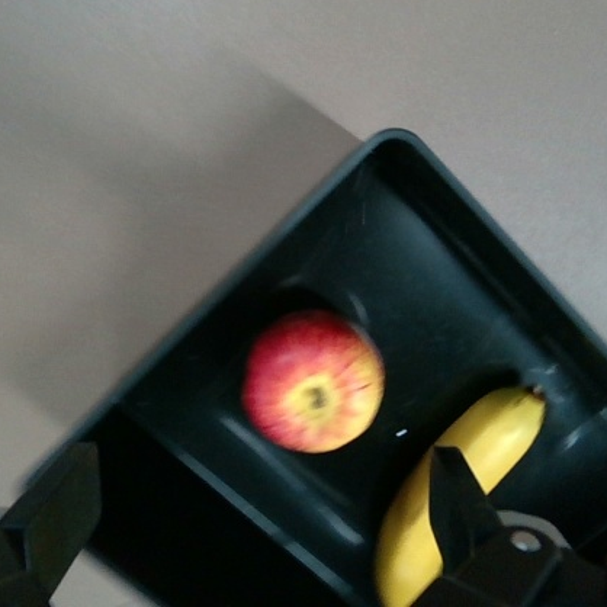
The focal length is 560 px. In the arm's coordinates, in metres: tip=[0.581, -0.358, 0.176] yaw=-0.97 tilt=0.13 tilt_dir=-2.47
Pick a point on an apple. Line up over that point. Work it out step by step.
Apple: pixel (315, 373)
Going straight down, the gripper lands at: (276, 331)
Offset right in the image ~ 0.020 m
Offset up in the image ~ -0.017 m
Image right, in the arm's axes = (cos(yaw), sin(yaw)) = (cos(-0.97), sin(-0.97)) = (0.565, -0.825)
Image up, in the arm's axes = (-sin(yaw), cos(yaw)) = (0.825, 0.565)
Move = offset right * image right + offset up * image up = 0.020 * (0.565, -0.825) + (-0.017) * (0.825, 0.565) = (-0.003, -0.026) m
Target = tip + move = (0.581, -0.358) + (-0.003, -0.026) = (0.578, -0.384) m
Length of the move = sqrt((-0.003)**2 + (-0.026)**2) = 0.026 m
Lined up before moving (within 0.02 m)? 0.026 >= 0.02, so no
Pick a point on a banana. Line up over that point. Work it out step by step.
Banana: pixel (500, 426)
Going straight down, the gripper lands at: (276, 331)
Offset right in the image ~ 0.127 m
Offset up in the image ~ -0.066 m
Image right, in the arm's axes = (cos(yaw), sin(yaw)) = (cos(-0.97), sin(-0.97)) = (0.565, -0.825)
Image up, in the arm's axes = (-sin(yaw), cos(yaw)) = (0.825, 0.565)
Move = offset right * image right + offset up * image up = 0.127 * (0.565, -0.825) + (-0.066) * (0.825, 0.565) = (0.017, -0.142) m
Target = tip + move = (0.581, -0.358) + (0.017, -0.142) = (0.598, -0.500) m
Length of the move = sqrt(0.017**2 + (-0.142)**2) = 0.143 m
Lined up before moving (within 0.02 m)? 0.143 >= 0.02, so no
